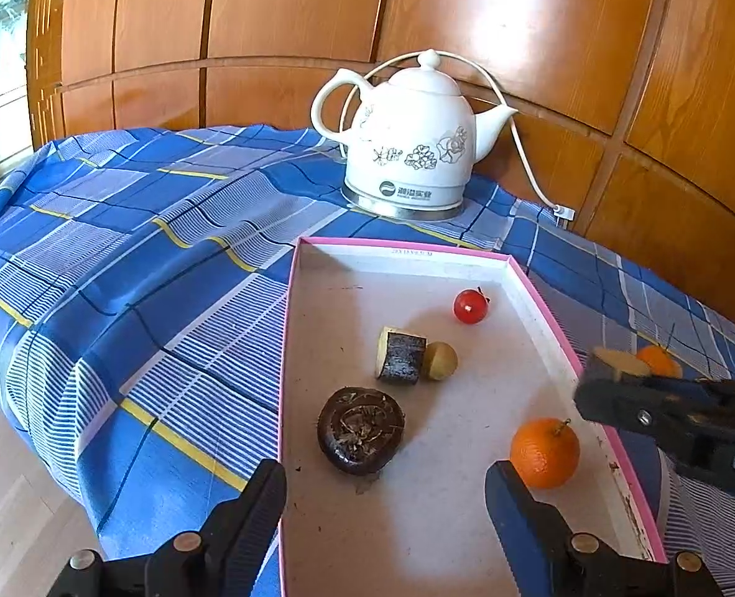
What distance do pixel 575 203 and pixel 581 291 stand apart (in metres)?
0.225

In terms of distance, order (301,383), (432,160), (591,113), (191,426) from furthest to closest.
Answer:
(591,113), (432,160), (301,383), (191,426)

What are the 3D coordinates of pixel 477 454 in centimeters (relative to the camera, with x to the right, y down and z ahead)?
(6.1, 8.5, 19.2)

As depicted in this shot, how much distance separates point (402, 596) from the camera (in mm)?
127

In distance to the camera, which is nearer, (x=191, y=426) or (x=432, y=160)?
(x=191, y=426)

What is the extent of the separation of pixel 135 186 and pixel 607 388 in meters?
0.571

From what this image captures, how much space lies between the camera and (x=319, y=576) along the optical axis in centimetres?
13.2

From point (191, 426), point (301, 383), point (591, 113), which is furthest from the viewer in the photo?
point (591, 113)

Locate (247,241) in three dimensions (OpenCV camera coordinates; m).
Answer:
(-0.109, -0.054, 0.336)

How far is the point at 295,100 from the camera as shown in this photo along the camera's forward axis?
24.46 inches

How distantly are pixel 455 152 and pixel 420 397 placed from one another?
0.282m

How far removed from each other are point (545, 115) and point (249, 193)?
16.54 inches

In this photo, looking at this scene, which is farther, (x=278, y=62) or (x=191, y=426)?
(x=278, y=62)

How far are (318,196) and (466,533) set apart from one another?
1.276ft

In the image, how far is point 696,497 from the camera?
178mm

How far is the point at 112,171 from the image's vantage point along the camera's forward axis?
513mm

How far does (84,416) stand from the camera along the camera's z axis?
0.168 m

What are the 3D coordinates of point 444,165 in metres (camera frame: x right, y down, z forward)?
(0.080, -0.146, 0.391)

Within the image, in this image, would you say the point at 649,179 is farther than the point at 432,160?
Yes

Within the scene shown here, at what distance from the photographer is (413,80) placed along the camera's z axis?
1.218ft

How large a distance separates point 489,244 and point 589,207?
10.09 inches

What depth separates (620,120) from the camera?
0.421m

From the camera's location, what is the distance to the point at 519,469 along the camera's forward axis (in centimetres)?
16.8
